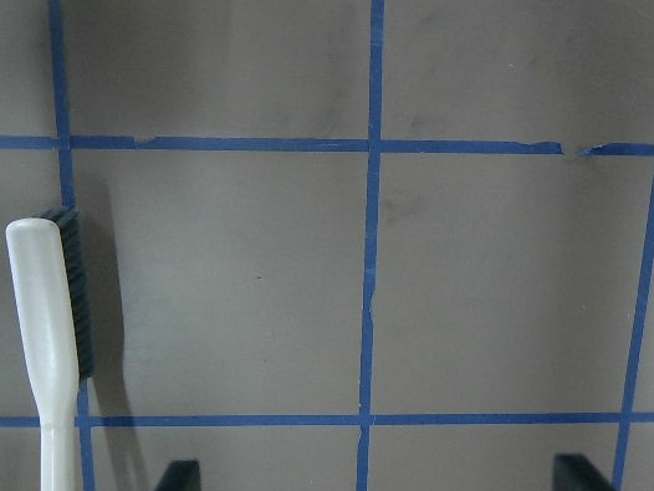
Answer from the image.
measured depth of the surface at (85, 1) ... 43.1 cm
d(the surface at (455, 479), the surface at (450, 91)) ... 34.2 cm
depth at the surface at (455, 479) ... 51.9 cm
